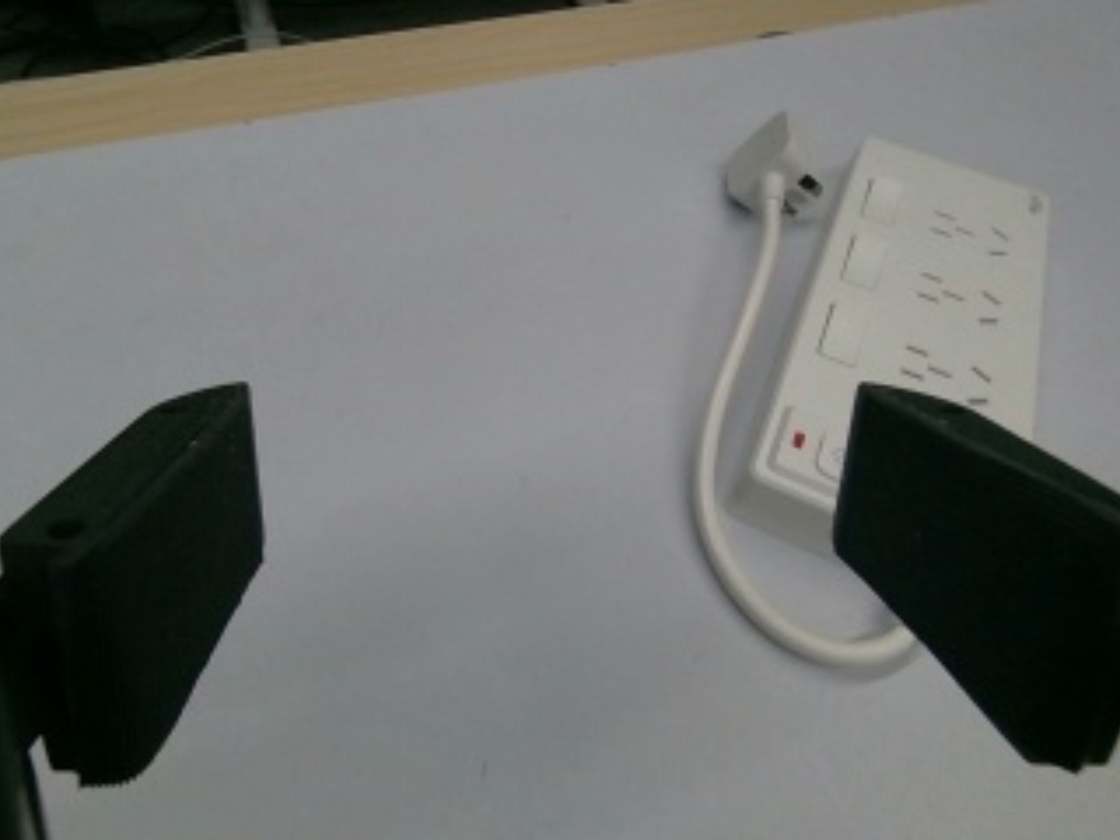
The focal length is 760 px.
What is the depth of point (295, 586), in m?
0.235
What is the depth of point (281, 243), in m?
0.322
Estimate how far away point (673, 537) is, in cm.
25.5
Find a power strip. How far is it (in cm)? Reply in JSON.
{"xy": [918, 309], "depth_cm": 29.0}
